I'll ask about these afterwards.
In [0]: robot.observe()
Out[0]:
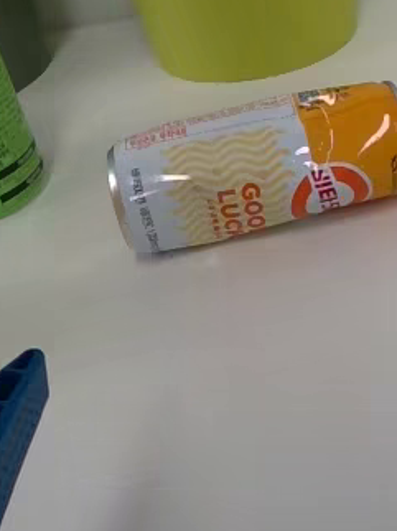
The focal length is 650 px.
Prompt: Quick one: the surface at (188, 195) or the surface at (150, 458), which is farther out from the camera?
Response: The surface at (188, 195)

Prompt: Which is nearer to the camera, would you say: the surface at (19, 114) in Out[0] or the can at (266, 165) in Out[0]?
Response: The can at (266, 165) in Out[0]

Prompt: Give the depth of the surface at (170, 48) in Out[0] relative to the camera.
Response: 43.8 centimetres

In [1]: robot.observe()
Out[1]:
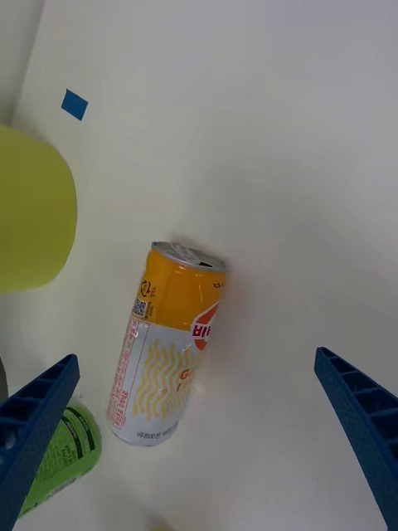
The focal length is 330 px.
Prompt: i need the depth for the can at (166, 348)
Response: 20.2 centimetres

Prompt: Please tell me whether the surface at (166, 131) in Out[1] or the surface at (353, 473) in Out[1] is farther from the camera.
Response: The surface at (166, 131) in Out[1]

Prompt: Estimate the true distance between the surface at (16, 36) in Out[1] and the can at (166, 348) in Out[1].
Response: 35.4 centimetres

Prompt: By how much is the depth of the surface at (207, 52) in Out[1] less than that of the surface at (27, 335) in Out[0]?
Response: 5.1 centimetres

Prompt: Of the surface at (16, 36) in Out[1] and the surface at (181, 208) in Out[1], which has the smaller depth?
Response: The surface at (181, 208) in Out[1]

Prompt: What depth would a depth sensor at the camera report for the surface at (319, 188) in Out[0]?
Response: 27.2 centimetres

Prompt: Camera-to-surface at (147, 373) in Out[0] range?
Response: 25.3 centimetres

